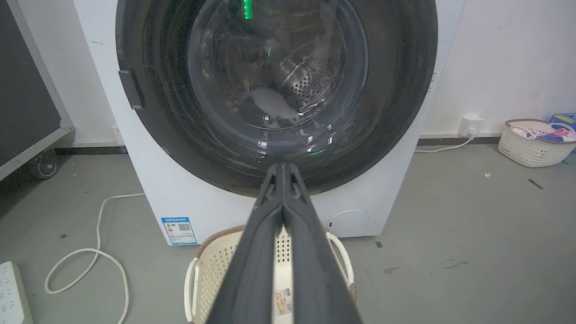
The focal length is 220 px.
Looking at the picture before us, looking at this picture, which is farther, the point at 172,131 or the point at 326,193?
the point at 326,193

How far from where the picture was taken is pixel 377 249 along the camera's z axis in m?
0.640

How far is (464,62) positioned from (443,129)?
322 millimetres

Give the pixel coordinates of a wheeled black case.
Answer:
[27,103]

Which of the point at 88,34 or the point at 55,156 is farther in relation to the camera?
the point at 55,156

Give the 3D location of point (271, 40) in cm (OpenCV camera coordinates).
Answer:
(-2.7, -20.5, 37.9)

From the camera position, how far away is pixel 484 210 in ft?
2.492

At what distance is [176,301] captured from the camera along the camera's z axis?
51.4cm

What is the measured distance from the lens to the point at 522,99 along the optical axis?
3.386 ft

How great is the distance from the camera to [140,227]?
69.6 cm

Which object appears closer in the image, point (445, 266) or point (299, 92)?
point (299, 92)

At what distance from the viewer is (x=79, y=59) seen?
820mm

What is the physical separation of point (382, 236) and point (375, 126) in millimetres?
436

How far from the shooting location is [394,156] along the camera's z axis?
488mm

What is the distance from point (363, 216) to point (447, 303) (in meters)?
0.280

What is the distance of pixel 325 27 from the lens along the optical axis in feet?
1.193

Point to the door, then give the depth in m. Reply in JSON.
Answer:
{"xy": [276, 81], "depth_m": 0.425}

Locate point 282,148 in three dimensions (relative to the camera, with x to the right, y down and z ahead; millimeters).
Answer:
(-9, -19, 467)

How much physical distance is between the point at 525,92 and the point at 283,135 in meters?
1.336
